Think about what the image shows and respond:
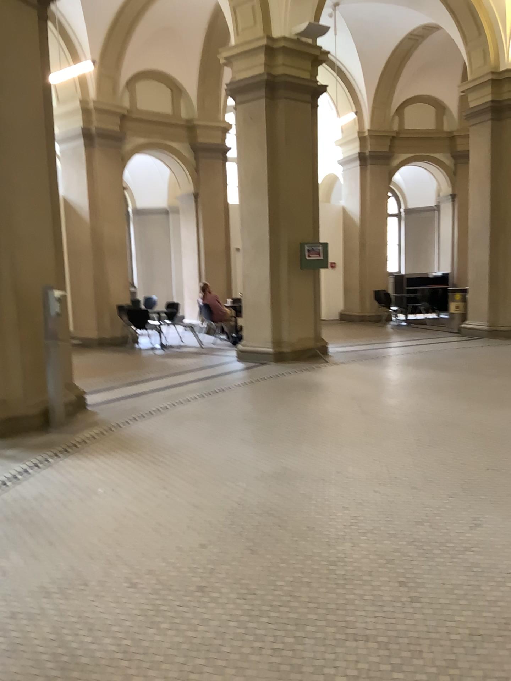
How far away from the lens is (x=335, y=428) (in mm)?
4898

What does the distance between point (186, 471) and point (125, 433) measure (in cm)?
109

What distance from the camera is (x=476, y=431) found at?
4684 mm

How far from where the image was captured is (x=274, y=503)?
11.3ft

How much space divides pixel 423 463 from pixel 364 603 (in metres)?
1.82

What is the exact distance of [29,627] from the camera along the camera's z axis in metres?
2.31

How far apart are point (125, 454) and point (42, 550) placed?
4.77 ft

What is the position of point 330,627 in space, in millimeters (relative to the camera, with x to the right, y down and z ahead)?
(291, 1146, 2244)

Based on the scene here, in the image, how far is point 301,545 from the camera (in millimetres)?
2906

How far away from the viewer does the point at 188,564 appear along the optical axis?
276cm

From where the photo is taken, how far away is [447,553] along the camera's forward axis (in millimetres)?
2781

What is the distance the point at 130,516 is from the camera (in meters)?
3.32

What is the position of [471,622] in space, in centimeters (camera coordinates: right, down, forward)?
(85, 113, 226)

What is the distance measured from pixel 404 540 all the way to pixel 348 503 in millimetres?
532

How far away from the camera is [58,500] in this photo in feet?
11.8

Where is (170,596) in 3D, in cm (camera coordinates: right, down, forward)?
(-38, 113, 250)
